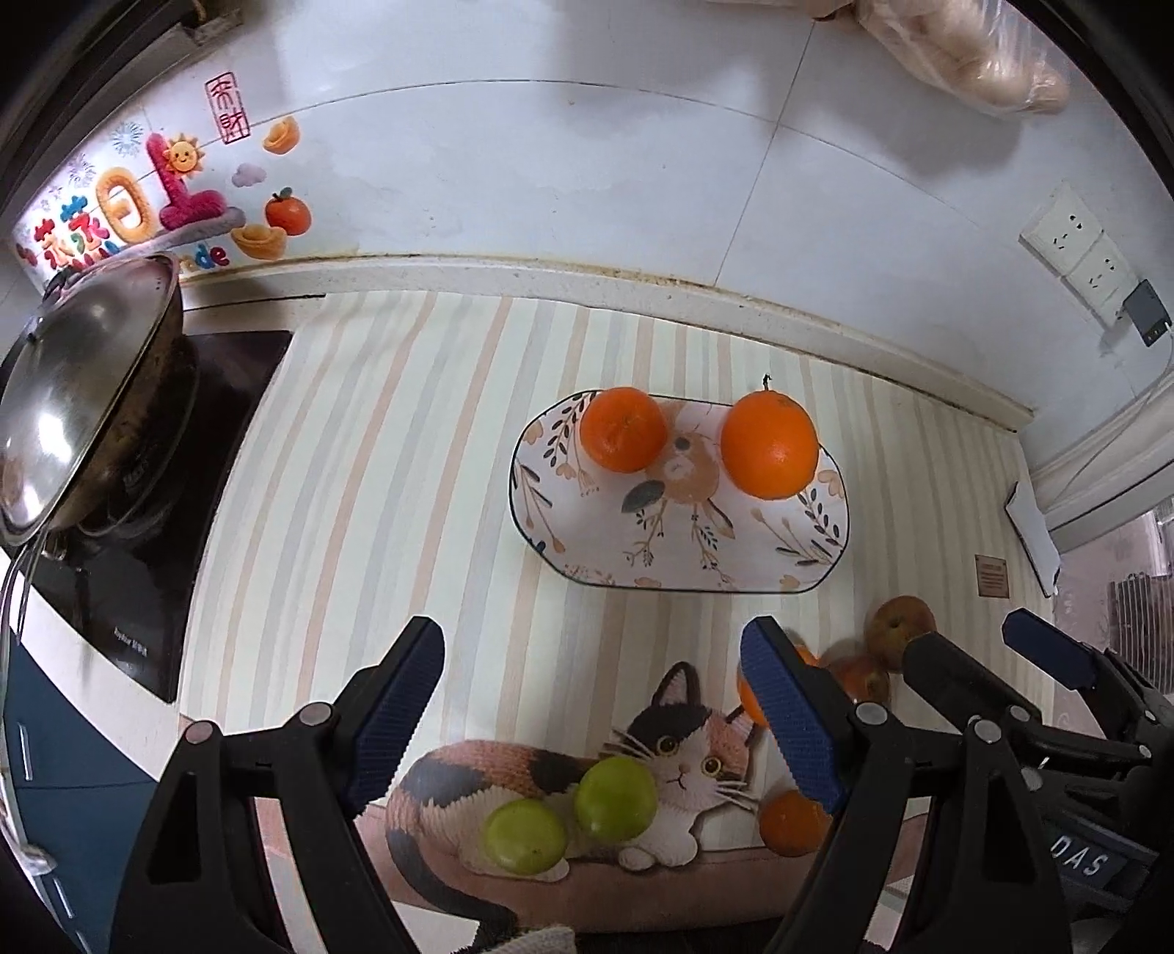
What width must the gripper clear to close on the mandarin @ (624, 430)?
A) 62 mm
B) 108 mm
A) 62 mm

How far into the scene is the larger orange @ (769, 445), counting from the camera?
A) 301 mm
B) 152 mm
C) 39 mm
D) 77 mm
A) 301 mm

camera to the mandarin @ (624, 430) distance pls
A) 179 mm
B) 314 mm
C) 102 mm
B) 314 mm

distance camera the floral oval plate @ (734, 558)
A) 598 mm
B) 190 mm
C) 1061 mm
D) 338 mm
D) 338 mm

